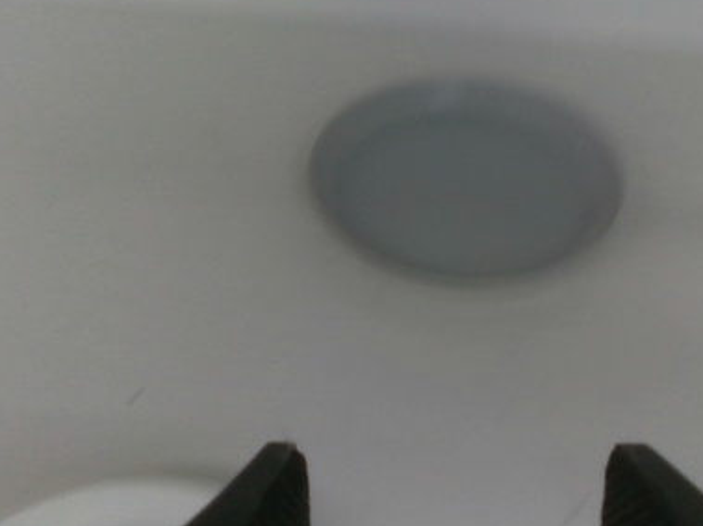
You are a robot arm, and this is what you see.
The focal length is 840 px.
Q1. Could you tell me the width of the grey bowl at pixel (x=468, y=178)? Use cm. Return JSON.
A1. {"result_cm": 18.4}

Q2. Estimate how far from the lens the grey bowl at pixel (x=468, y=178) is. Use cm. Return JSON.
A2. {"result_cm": 50.0}

